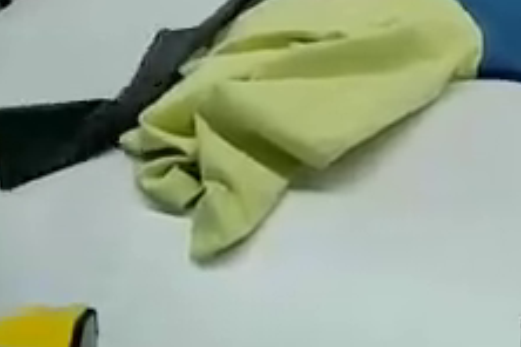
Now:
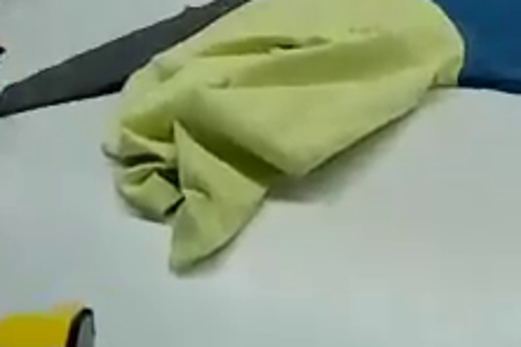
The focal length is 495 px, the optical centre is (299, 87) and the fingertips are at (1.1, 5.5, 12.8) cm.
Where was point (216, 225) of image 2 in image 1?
[238, 217]
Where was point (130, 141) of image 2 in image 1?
[150, 136]
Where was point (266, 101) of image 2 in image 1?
[286, 94]
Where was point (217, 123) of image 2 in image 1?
[238, 116]
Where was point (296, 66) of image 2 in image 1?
[316, 60]
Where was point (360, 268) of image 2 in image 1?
[381, 257]
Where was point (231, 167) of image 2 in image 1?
[252, 159]
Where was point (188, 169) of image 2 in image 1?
[210, 162]
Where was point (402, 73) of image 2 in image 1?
[421, 66]
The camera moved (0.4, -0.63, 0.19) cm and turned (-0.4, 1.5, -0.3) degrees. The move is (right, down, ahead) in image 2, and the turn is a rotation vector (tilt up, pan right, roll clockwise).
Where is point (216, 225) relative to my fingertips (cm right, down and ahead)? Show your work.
Match in image 1: (238, 217)
Lens distortion: too large to triangulate
Depth by eye ~ 24.8 cm
Right of the camera ~ -4.3 cm
Down from the camera ~ 7.2 cm
Offset = (right, down, depth) - fingertips = (-4.3, 7.2, 24.8) - (1.1, 5.5, 12.8) = (-5.4, 1.7, 12.0) cm
Between the fingers? no
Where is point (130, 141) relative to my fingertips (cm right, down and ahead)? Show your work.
Match in image 1: (150, 136)
Lens distortion: small
Corrected for the turn = (150, 136) rotated by (0.4, -1.5, 0.3) degrees = (136, 132)
Disparity in y = 132 - 141 = -9 px, too small to triangulate
Depth by eye ~ 30.4 cm
Right of the camera ~ -10.9 cm
Down from the camera ~ 3.5 cm
Offset = (right, down, depth) - fingertips = (-10.9, 3.5, 30.4) - (1.1, 5.5, 12.8) = (-12.0, -2.0, 17.6) cm
Between the fingers? no
